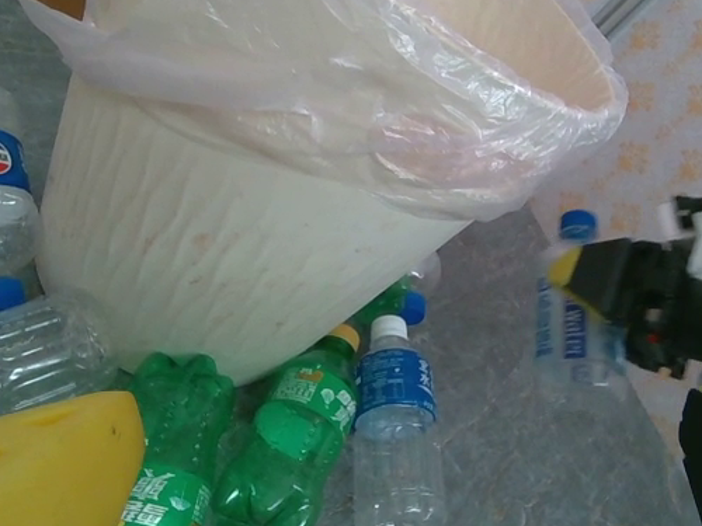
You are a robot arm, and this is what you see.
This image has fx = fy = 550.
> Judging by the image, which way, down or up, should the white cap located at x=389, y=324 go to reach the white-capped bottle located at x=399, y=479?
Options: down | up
down
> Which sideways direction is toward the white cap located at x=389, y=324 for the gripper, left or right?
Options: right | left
left
